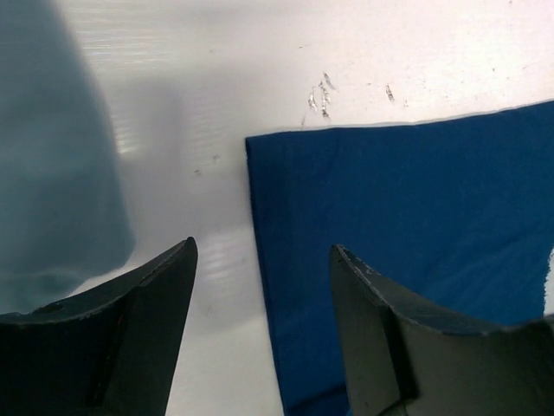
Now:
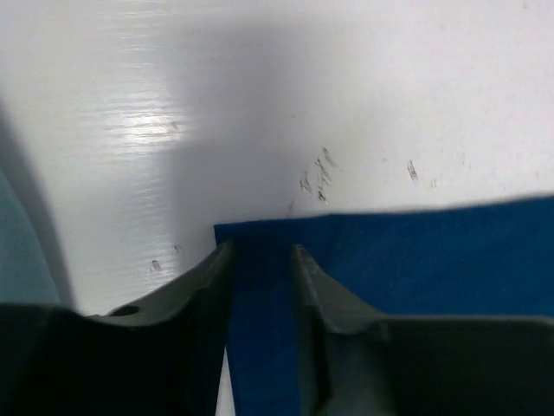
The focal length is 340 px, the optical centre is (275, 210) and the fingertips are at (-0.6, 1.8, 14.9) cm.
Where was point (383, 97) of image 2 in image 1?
[365, 34]
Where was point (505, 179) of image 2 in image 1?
[455, 101]
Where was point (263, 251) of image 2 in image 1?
[284, 159]
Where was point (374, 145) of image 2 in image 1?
[360, 72]
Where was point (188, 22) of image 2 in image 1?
out of view
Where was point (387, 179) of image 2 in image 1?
[371, 100]
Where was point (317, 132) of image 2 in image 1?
[319, 60]
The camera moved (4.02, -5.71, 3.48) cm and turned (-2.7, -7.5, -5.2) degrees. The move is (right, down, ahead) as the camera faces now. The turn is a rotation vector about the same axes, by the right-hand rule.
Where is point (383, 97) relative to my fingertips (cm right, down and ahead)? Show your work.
In image 1: (365, 34)
Lens distortion: small
With the camera's turn undone = (365, 34) rotated by (2.7, 7.5, 5.2) degrees = (436, 16)
Disparity in y = 16 - 97 = -81 px
Pixels from centre = 16 - 210 = -194 px
Depth = (focal length × move down - pixels from centre × move ahead) / disparity = (340 × (-5.71) - (-194) × 3.48) / (-81) = (-1941.4 - (-675.12)) / (-81) = -1266.28 / (-81) = 15.6 cm
Right of the camera = (x - centre x) × depth / focal length = (383 - 275) × 15.6 / 340 = 5.0 cm
Down from the camera = (y - centre y) × depth / focal length = (97 - 210) × 15.6 / 340 = -5.2 cm
From the fingertips = (right, down, depth) - fingertips = (5.0, -5.2, 15.6) - (-0.6, 1.8, 14.9) = (5.6, -7.0, 0.7) cm
Would closing now pinch that exact spot? no
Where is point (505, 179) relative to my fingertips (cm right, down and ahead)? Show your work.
In image 1: (455, 101)
Lens distortion: small
With the camera's turn undone = (455, 101) rotated by (2.7, 7.5, 5.2) degrees = (531, 93)
Disparity in y = 93 - 179 = -86 px
Pixels from centre = 93 - 210 = -117 px
Depth = (focal length × move down - pixels from centre × move ahead) / disparity = (340 × (-5.71) - (-117) × 3.48) / (-86) = (-1941.4 - (-407.16)) / (-86) = -1534.24 / (-86) = 17.8 cm
Right of the camera ≈ 12.2 cm
Down from the camera ≈ -1.6 cm
From the fingertips = (right, down, depth) - fingertips = (12.2, -1.6, 17.8) - (-0.6, 1.8, 14.9) = (12.8, -3.4, 2.9) cm
Would closing now pinch that exact spot? no
